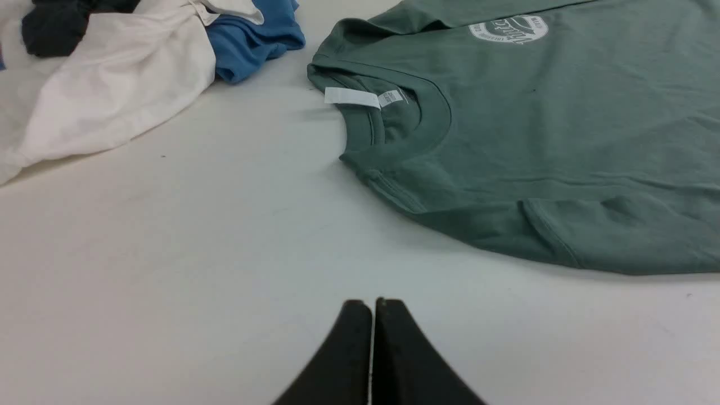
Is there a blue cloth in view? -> Yes, part of a blue cloth is visible near the top left.
distance from the collar near <394, 124> to the surface at <62, 126> (cm)? Round it. Write numbers in words. -> twenty-five centimetres
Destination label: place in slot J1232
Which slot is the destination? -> Slot J1232
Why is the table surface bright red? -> The table surface isn't red; it is white.
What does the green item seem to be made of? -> Soft fabric
How far away from the viewer does the surface at <314, 175> sit (cm)? Round it. Write numbers in words. -> thirty-six centimetres
Seen from the camera, which is farther off, the surface at <291, 270> or the collar near <394, 124>? -> the collar near <394, 124>
